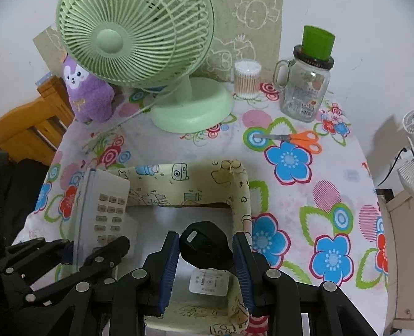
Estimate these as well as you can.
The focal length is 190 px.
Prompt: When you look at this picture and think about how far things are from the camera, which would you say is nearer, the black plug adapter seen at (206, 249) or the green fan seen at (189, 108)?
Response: The black plug adapter.

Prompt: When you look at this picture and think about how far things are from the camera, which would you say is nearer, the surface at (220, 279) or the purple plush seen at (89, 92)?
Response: The surface at (220, 279).

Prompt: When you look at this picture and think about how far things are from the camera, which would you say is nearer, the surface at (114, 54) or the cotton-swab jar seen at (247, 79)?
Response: The surface at (114, 54).

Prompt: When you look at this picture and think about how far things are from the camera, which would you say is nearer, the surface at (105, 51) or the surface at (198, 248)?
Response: The surface at (198, 248).

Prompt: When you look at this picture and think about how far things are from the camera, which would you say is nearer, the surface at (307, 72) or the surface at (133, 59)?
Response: The surface at (133, 59).

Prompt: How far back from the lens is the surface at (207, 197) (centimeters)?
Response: 22.9 cm.

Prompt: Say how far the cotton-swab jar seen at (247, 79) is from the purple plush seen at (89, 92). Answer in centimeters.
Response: 34.1 cm.

